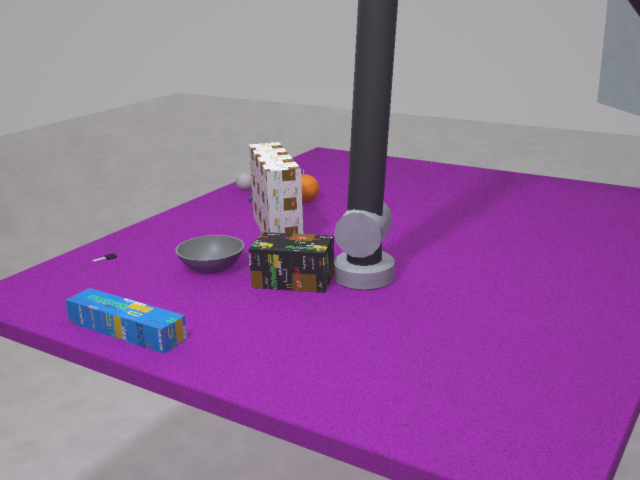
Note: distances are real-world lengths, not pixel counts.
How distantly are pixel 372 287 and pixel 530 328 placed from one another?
253mm

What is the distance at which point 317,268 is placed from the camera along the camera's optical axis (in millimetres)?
1177

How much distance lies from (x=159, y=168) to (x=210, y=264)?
147.46 inches

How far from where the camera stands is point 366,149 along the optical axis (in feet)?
3.698

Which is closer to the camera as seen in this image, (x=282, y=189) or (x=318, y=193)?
(x=282, y=189)

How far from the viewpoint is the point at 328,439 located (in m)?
0.844

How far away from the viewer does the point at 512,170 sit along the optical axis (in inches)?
180.15

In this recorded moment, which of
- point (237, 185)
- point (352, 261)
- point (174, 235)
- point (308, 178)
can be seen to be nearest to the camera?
point (352, 261)

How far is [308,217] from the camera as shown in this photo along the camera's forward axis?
152.5cm

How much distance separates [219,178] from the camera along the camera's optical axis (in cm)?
459.8

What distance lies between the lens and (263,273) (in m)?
1.201

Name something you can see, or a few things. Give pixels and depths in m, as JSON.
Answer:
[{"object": "box", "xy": [127, 320], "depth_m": 1.042}]

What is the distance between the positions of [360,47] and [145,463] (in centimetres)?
141.7

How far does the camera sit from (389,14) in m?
1.058

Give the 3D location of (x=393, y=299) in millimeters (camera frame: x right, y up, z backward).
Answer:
(113, -91, -1161)

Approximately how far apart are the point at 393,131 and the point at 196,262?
452.9 cm

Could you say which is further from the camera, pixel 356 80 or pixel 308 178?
pixel 308 178

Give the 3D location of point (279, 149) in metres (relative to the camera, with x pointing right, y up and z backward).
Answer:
(-0.077, 0.172, -1.436)
